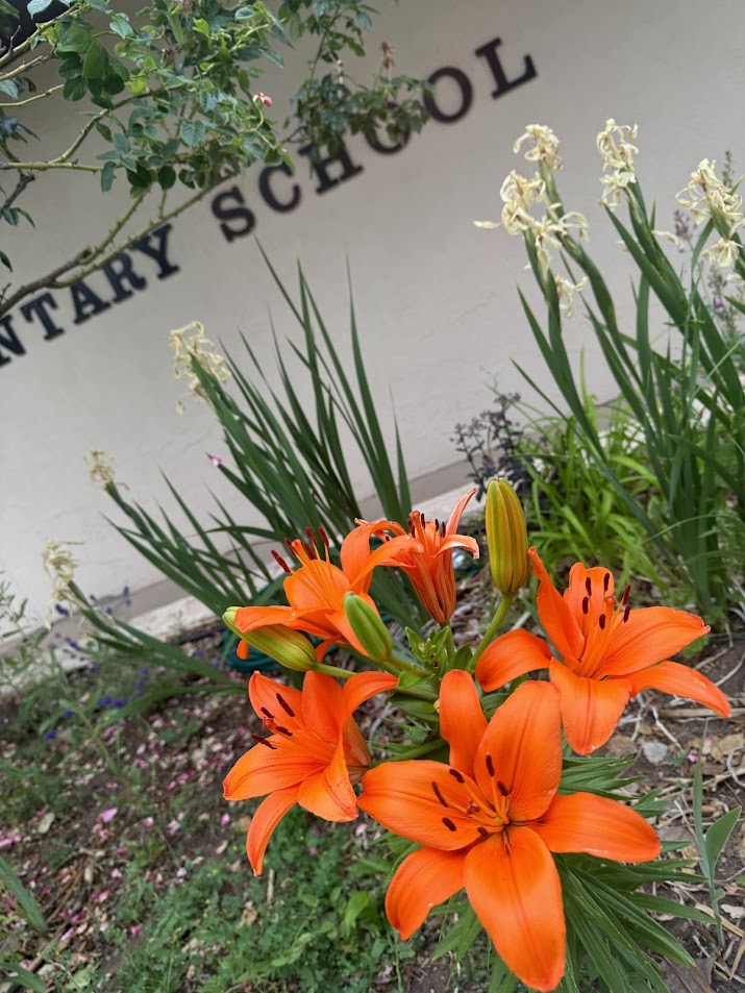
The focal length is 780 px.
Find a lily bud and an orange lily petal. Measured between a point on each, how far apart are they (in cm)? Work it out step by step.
Lily bud: at (506, 538), depth: about 42.8 cm
Orange lily petal: at (523, 751), depth: about 38.2 cm
Difference across the image: about 10.2 cm
Depth difference = 42.8 - 38.2 = 4.6 cm
Straight-line distance = sqrt(difference across the image^2 + depth difference^2) = sqrt(10.2^2 + 4.6^2) = 11.2 cm
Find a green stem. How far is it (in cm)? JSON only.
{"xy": [492, 628], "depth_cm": 44.4}
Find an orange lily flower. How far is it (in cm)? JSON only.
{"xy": [599, 652], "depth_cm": 41.7}
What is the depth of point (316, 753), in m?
0.422
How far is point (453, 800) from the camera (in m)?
0.389
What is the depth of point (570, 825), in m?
0.370
